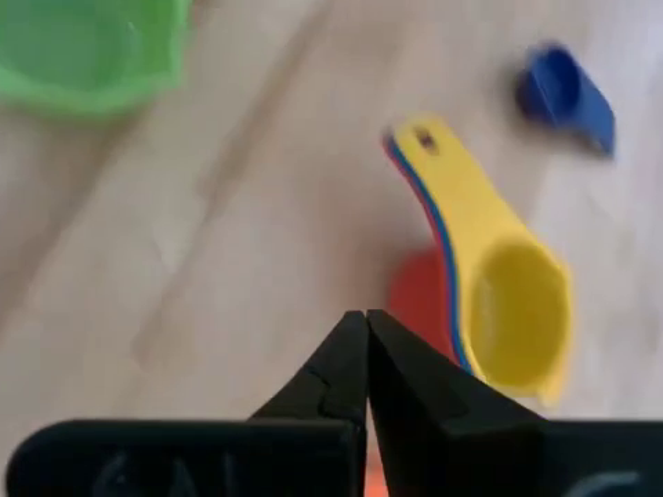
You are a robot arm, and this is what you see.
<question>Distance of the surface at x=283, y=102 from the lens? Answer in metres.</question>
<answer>0.218</answer>
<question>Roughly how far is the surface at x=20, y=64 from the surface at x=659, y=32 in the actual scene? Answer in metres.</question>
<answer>0.514</answer>
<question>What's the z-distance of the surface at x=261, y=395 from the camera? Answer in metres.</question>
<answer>0.200</answer>
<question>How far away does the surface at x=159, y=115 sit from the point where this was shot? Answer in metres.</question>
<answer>0.188</answer>
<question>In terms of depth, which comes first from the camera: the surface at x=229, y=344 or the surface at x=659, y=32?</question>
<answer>surface at x=229, y=344</answer>
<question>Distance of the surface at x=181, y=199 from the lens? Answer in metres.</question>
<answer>0.190</answer>
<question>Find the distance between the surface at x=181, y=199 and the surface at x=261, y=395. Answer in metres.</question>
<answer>0.094</answer>
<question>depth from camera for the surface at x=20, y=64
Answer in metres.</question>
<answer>0.159</answer>
